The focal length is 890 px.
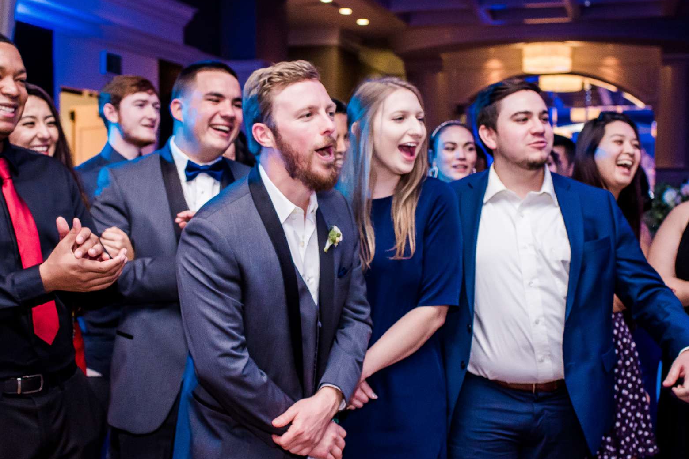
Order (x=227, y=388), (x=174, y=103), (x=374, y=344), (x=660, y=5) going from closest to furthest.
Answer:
1. (x=227, y=388)
2. (x=374, y=344)
3. (x=174, y=103)
4. (x=660, y=5)

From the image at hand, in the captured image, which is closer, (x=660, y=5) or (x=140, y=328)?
(x=140, y=328)

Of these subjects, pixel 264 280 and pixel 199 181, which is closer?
pixel 264 280

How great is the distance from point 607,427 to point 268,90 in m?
1.40

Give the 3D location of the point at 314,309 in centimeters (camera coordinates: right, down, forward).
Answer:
(-7, 18, 204)

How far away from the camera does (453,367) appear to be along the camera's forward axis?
2540mm

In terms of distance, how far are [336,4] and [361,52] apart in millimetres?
3142

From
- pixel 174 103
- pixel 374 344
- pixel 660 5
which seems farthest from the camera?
pixel 660 5

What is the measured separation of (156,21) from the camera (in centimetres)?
749

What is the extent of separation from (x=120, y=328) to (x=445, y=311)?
3.08ft

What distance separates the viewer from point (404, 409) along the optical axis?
2.39m

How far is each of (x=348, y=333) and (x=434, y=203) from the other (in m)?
0.54

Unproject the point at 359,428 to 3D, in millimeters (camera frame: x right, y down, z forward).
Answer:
(40, 537, 2387)

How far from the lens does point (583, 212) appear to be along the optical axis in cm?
264

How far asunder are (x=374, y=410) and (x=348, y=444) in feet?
0.39

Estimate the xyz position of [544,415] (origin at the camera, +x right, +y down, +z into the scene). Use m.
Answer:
(0.56, 0.52, 2.52)

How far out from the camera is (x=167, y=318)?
2.51 meters

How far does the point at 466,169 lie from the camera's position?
14.4 feet

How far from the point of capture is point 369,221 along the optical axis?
96.0 inches

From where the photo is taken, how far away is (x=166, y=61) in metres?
8.18

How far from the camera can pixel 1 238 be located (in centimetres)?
214

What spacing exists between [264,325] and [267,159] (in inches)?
15.8
